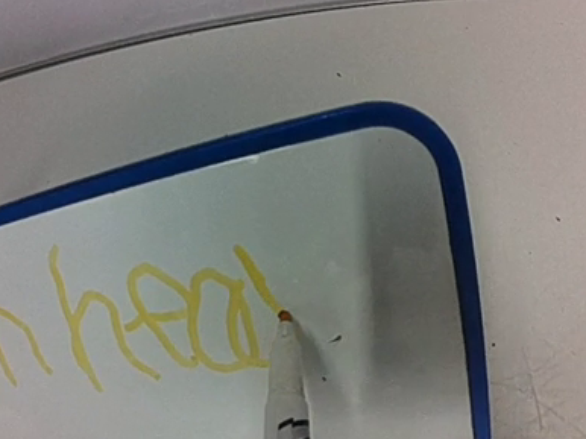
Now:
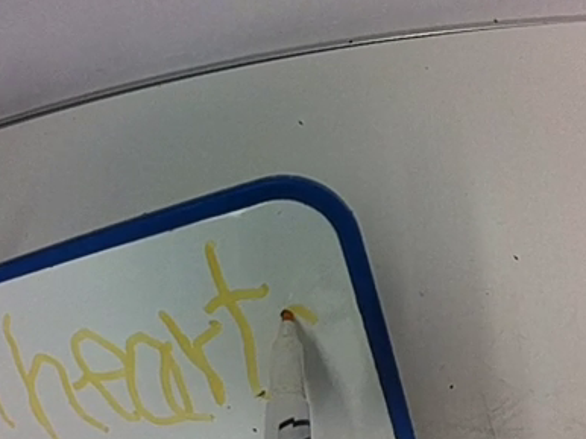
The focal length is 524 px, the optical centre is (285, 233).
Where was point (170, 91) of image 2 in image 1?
[200, 39]
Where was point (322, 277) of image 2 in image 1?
[417, 207]
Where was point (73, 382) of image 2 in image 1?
[125, 323]
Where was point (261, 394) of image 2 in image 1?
[334, 340]
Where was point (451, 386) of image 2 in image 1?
[493, 344]
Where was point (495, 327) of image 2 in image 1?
[537, 286]
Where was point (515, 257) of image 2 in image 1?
[556, 218]
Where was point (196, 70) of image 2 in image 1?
[226, 20]
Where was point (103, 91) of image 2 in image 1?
[129, 39]
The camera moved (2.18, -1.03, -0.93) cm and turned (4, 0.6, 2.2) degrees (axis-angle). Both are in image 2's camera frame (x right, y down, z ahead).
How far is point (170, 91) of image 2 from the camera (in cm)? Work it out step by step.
Same point in image 1: (200, 39)
Lens distortion: too large to triangulate
Depth by eye ≈ 53.7 cm
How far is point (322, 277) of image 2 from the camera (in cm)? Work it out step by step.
Same point in image 1: (417, 207)
Lens distortion: small
Corrected for the turn = (417, 207) rotated by (-4, -0.6, -2.2) degrees = (411, 239)
Parallax in x = 411 − 322 = 89 px
Pixels from centre = 411 − 285 = 126 px
Depth = (focal length × move right − pixels from centre × move ahead) ÷ parallax = (524 × 2.18 − 126 × (-0.93)) ÷ 89 = (1142.32 − (-117.18)) ÷ 89 = 1259.5 ÷ 89 = 14.2 cm
